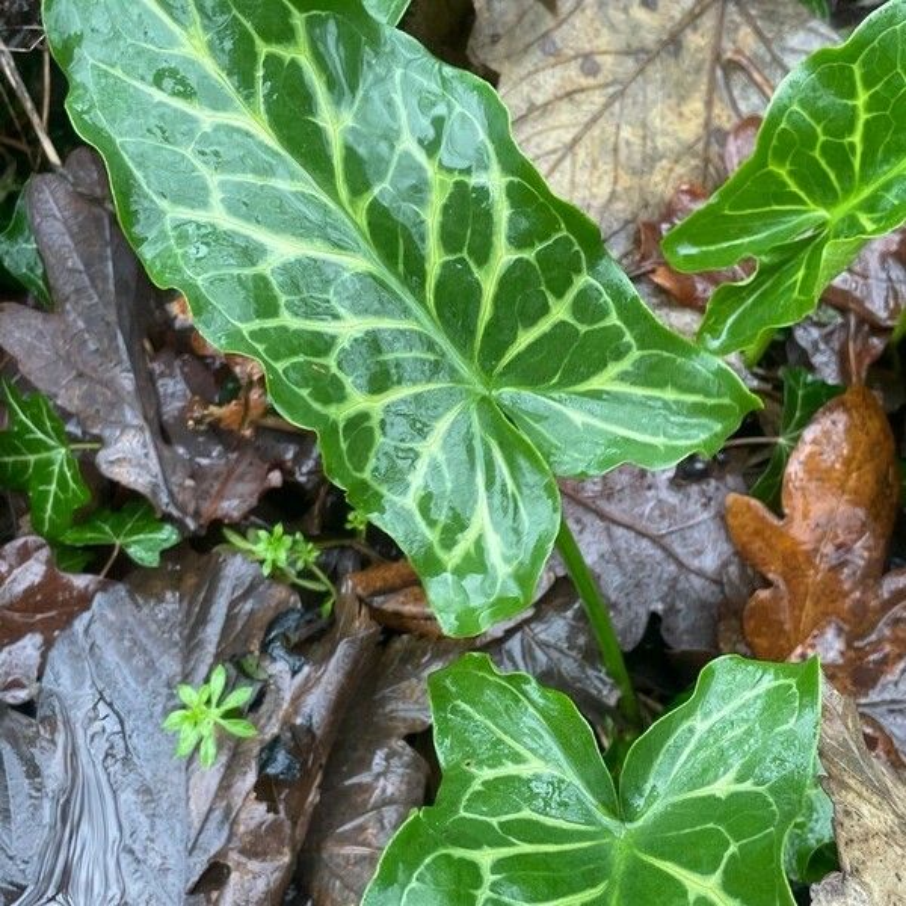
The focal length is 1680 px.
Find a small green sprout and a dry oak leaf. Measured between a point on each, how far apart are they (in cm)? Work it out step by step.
Small green sprout: pixel (286, 559), depth: about 47.2 cm
Dry oak leaf: pixel (823, 529), depth: about 46.9 cm
Difference across the image: about 15.1 cm
Depth difference = 47.2 - 46.9 = 0.3 cm
Total distance = sqrt(difference across the image^2 + depth difference^2) = sqrt(15.1^2 + 0.3^2) = 15.1 cm
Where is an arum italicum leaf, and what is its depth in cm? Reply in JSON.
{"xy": [576, 808], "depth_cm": 40.5}
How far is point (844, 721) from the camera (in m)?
0.436
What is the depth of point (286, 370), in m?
0.384
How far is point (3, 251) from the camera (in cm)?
49.9
